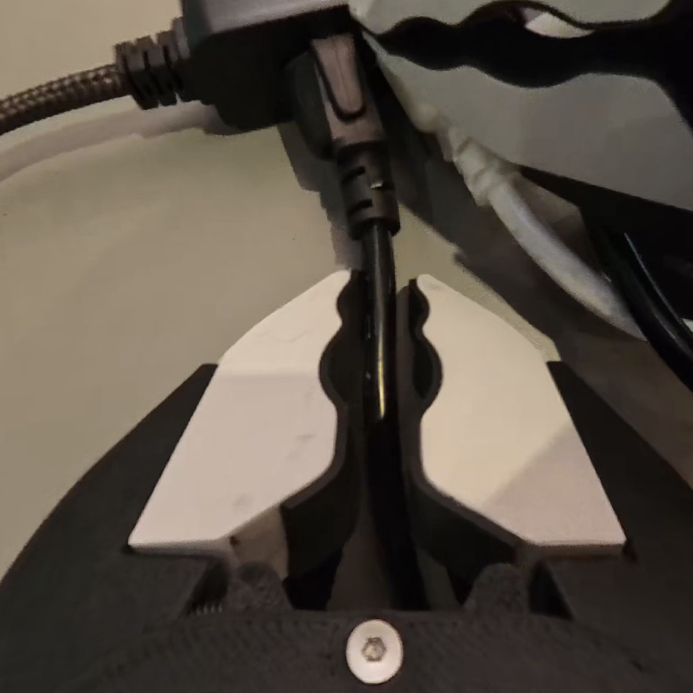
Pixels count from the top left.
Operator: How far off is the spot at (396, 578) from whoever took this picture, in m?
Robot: approximately 0.133 metres
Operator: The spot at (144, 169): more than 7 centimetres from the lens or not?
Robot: yes
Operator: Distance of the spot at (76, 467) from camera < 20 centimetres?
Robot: yes
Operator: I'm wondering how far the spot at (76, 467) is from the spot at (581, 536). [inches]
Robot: approximately 5.3 inches
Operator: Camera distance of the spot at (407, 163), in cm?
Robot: approximately 15.5 centimetres
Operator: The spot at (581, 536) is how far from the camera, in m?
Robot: approximately 0.064 metres
